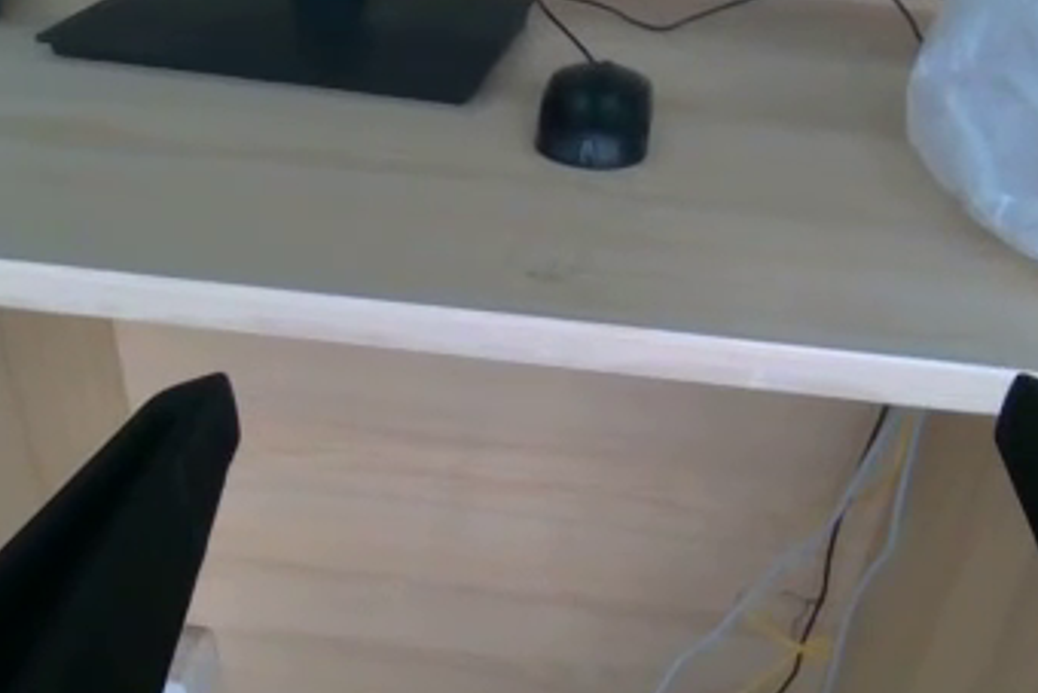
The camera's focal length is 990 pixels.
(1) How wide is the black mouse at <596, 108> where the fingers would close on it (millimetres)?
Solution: About 48 millimetres.
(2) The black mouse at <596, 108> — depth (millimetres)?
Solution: About 428 millimetres.
